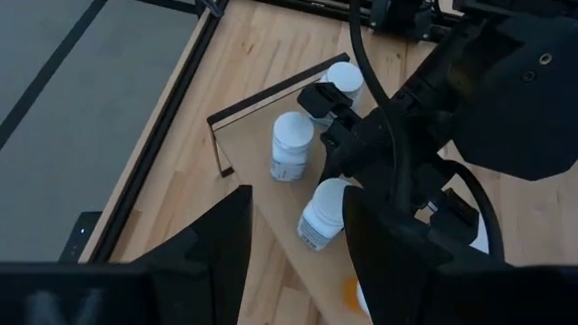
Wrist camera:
Q1. Compared to 0.02 m, is the white bottle located at (x=293, y=124) wider?
A1. Yes

Q2. How far is the white cap located at (x=344, y=76) away from the white bottle located at (x=293, y=124)? Round it.
A2. Around 0.08 m

